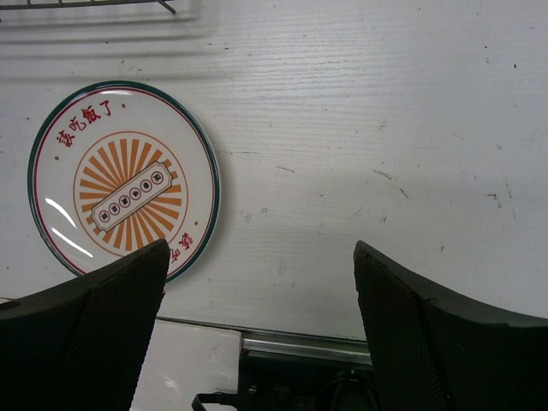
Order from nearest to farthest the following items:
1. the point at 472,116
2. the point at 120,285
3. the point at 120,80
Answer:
1. the point at 120,285
2. the point at 472,116
3. the point at 120,80

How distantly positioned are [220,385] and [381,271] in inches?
9.99

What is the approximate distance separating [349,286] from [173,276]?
0.496ft

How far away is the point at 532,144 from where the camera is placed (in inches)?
9.79

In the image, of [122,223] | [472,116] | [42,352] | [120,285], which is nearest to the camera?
[42,352]

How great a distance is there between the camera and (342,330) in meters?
0.286

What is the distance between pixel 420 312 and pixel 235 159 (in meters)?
0.226

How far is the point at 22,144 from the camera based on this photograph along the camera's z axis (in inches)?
12.53

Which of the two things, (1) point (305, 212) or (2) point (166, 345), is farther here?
(2) point (166, 345)

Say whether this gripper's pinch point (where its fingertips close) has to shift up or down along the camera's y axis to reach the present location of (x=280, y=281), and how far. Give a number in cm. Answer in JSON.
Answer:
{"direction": "down", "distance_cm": 4.5}

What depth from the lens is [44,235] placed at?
0.998 ft

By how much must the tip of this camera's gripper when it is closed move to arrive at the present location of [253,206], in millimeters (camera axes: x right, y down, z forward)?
(-12, -20, 138)

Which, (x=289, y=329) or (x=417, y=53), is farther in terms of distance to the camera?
(x=289, y=329)

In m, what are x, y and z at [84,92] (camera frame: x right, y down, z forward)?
(-0.164, -0.102, 0.286)

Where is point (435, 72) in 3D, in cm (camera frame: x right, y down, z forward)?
(12.3, -10.6, 25.4)

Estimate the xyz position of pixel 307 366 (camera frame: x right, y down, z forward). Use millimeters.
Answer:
(29, 136, 292)

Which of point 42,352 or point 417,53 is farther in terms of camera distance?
point 417,53

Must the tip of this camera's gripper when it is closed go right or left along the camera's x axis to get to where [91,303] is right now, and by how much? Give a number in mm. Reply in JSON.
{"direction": "left", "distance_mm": 41}

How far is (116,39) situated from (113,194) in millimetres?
137

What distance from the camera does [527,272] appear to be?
0.258m

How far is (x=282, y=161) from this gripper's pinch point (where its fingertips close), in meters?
0.143

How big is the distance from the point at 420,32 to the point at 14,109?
14.42 inches

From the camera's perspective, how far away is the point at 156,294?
134 millimetres

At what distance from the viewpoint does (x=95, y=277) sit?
0.322 feet

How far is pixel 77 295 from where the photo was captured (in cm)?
8.4

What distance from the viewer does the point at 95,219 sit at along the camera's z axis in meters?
0.304

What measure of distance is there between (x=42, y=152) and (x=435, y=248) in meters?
0.349
